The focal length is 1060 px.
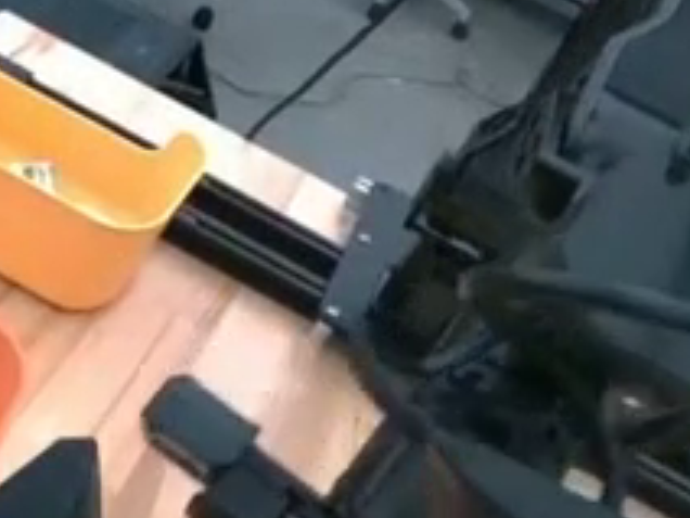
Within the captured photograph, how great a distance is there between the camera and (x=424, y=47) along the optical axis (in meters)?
3.74

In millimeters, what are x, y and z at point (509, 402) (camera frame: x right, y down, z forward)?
(49, 45, 336)

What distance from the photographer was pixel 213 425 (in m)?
0.32

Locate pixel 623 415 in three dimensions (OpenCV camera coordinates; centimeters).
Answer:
(7.9, 4.6, 32.2)

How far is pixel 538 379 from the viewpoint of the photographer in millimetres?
338

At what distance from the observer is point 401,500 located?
31.8 cm

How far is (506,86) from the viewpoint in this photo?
12.390ft

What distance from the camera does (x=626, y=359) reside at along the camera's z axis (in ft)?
0.95

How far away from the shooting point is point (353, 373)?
681 millimetres

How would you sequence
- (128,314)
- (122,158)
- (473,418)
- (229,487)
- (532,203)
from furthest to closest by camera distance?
(122,158) → (128,314) → (532,203) → (473,418) → (229,487)

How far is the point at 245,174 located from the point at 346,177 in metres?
1.98

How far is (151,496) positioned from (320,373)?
0.574 feet

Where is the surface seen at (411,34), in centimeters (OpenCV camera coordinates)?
(21.4, -77.2, 376.4)

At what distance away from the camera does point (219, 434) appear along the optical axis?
12.52 inches

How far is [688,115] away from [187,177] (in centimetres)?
32.9

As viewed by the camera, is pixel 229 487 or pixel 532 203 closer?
pixel 229 487

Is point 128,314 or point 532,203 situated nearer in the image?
point 532,203

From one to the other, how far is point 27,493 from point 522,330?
0.25 m

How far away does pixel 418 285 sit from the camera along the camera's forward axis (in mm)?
693

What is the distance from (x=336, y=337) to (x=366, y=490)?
1.265 ft

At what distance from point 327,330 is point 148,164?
0.16 m

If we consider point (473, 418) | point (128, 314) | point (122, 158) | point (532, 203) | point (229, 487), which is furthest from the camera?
point (122, 158)
